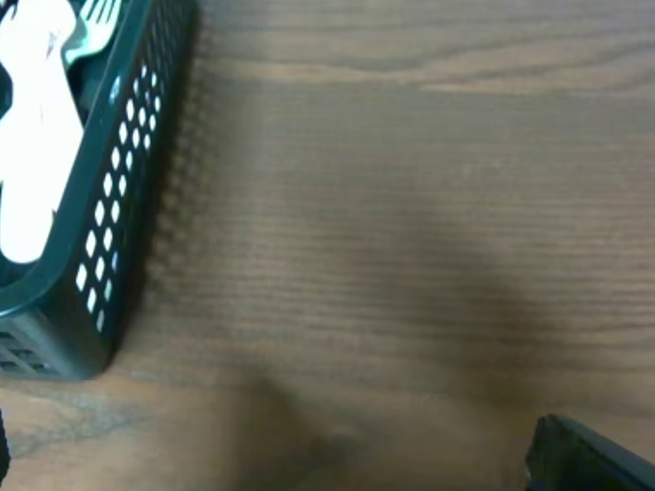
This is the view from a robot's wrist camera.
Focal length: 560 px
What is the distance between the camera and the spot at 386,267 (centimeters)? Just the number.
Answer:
23.6
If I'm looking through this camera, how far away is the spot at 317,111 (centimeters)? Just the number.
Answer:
28.7
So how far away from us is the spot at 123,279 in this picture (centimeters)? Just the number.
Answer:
21.1
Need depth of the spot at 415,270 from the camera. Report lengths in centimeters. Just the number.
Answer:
23.6
